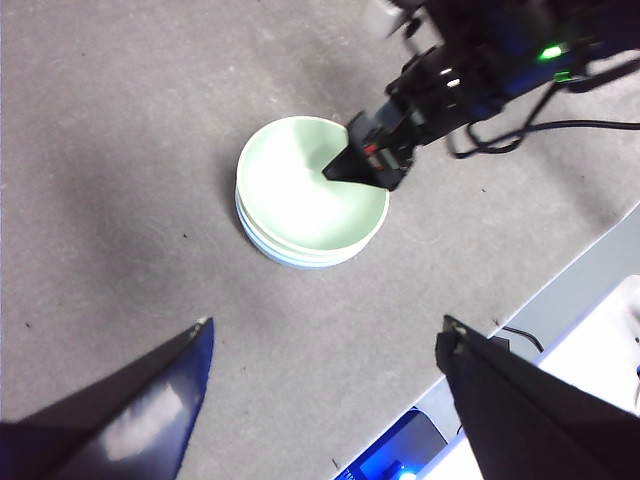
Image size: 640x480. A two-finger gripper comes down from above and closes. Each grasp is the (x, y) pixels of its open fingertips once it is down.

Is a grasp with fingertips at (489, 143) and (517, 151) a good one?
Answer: No

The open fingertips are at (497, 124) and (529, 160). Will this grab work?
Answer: Yes

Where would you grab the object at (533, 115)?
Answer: [[526, 93], [535, 149]]

